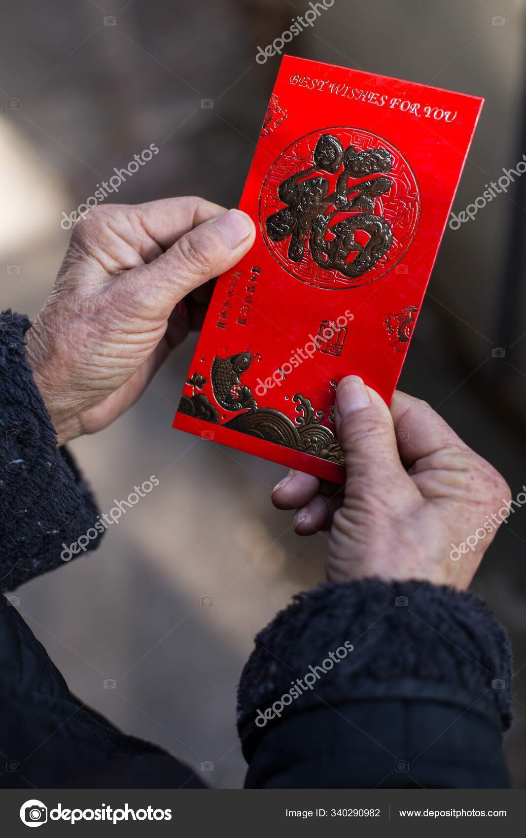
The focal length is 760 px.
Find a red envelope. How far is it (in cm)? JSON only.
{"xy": [328, 260], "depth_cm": 30.9}
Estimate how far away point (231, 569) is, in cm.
44.3
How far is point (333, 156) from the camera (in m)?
0.304
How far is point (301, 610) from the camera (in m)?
0.246
